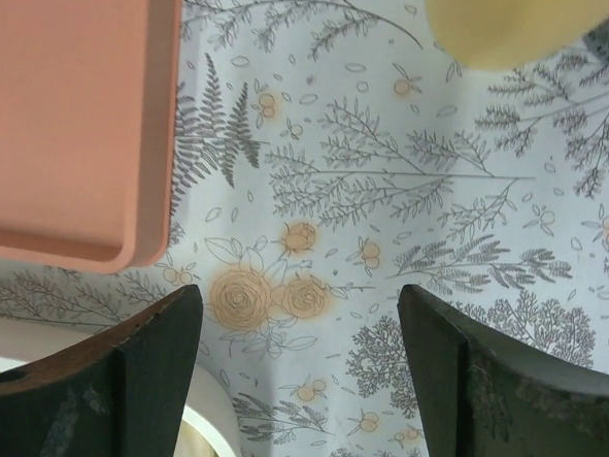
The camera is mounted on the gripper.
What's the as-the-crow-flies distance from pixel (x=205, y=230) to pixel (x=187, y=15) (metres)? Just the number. 0.126
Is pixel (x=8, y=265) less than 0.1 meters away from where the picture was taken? no
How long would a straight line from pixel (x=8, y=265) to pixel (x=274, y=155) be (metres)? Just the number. 0.195
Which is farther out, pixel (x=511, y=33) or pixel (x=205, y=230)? pixel (x=205, y=230)
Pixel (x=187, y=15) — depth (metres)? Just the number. 0.259
